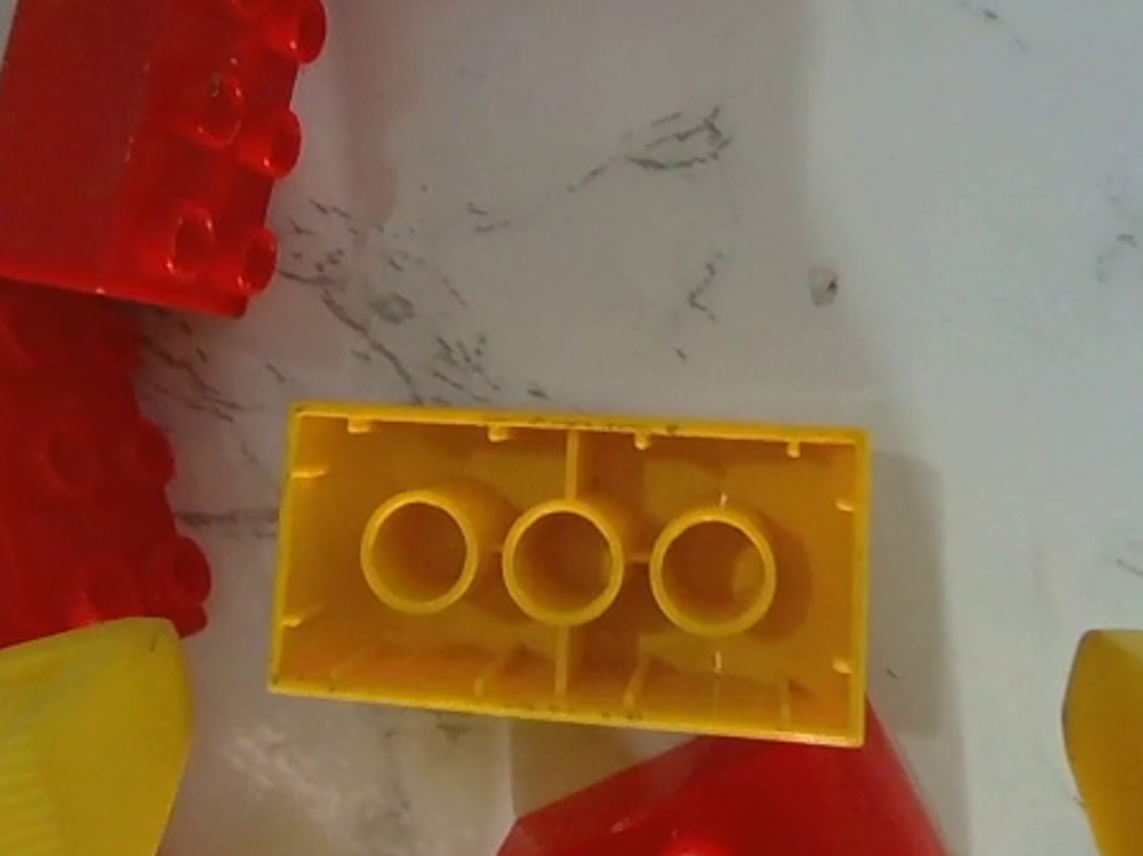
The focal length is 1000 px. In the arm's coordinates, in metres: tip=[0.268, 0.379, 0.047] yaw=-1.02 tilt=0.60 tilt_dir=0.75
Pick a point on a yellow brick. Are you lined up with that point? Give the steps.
Yellow brick: at (575, 565)
Where the gripper would land if lowered straight down: (644, 652)
Gap right in the picture ≈ -0.007 m
Gap up in the picture ≈ 0.009 m
Picture right, in the arm's axes = (cos(yaw), sin(yaw)) = (cos(-1.02), sin(-1.02)) = (0.523, -0.852)
Picture up, in the arm's axes = (-sin(yaw), cos(yaw)) = (0.852, 0.523)
Move = gap right * picture right + gap up * picture up = -0.007 * (0.523, -0.852) + 0.009 * (0.852, 0.523) = (0.004, 0.011) m
Goal = tip + move = (0.268, 0.379) + (0.004, 0.011) = (0.272, 0.390) m
Distance to move = sqrt(0.004^2 + 0.011^2) = 0.012 m
Lined up (within 0.02 m)? 0.012 < 0.02, so yes
